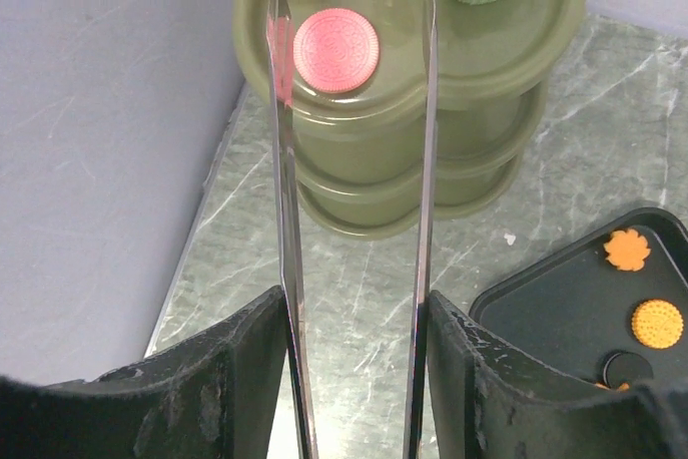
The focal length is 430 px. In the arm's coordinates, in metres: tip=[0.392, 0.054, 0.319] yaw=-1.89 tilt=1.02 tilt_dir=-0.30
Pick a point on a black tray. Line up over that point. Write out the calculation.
Black tray: pixel (560, 308)
Where the gripper would land: (378, 298)
Gap right in the image: about 0.187 m
Gap up in the image: about -0.010 m
Image right, in the arm's axes = (cos(yaw), sin(yaw)) = (cos(-1.89), sin(-1.89)) = (-0.314, -0.949)
Image up, in the arm's axes = (-sin(yaw), cos(yaw)) = (0.949, -0.314)
Move = gap right * image right + gap up * image up = 0.187 * (-0.314, -0.949) + (-0.010) * (0.949, -0.314) = (-0.068, -0.174) m
Target = tip + move = (0.392, 0.054) + (-0.068, -0.174) = (0.324, -0.120) m
Distance to move = sqrt((-0.068)^2 + (-0.174)^2) = 0.187 m
Lined up to begin with (within 0.02 m)? 0.187 >= 0.02, so no
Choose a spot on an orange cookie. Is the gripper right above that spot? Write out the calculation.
Orange cookie: pixel (657, 318)
Where the gripper would land: (378, 298)
Gap right in the image: about 0.280 m
Gap up in the image: about -0.019 m
Image right, in the arm's axes = (cos(yaw), sin(yaw)) = (cos(-1.89), sin(-1.89)) = (-0.314, -0.949)
Image up, in the arm's axes = (-sin(yaw), cos(yaw)) = (0.949, -0.314)
Move = gap right * image right + gap up * image up = 0.280 * (-0.314, -0.949) + (-0.019) * (0.949, -0.314) = (-0.106, -0.260) m
Target = tip + move = (0.392, 0.054) + (-0.106, -0.260) = (0.286, -0.206) m
Distance to move = sqrt((-0.106)^2 + (-0.260)^2) = 0.281 m
Lined up (within 0.02 m)? 0.281 >= 0.02, so no
